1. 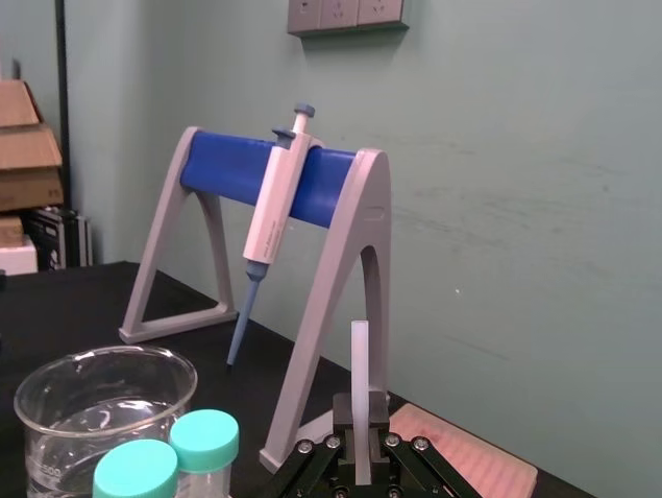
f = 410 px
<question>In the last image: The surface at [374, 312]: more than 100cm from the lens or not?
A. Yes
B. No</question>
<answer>B.</answer>
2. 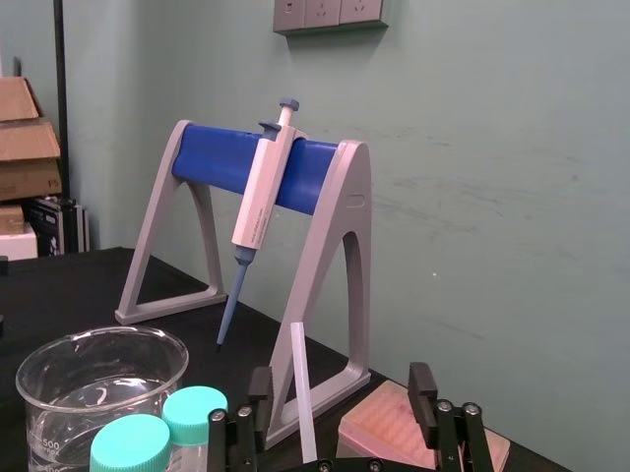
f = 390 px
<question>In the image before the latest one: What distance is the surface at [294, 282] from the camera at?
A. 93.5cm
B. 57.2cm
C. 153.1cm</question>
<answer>A.</answer>
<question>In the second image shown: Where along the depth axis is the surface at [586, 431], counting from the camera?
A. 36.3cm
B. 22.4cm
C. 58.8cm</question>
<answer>C.</answer>
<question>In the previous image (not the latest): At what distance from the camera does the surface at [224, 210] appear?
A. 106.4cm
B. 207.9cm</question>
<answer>A.</answer>
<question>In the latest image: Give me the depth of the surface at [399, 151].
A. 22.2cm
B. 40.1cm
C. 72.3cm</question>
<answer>C.</answer>
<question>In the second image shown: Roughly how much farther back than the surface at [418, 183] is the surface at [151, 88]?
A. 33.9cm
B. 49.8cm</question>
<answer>B.</answer>
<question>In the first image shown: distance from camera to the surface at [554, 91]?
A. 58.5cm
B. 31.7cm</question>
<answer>A.</answer>
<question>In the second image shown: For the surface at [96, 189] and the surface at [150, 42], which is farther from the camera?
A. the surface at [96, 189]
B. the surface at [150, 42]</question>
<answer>A.</answer>
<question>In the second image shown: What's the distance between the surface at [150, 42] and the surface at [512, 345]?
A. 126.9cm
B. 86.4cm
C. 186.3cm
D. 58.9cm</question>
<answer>A.</answer>
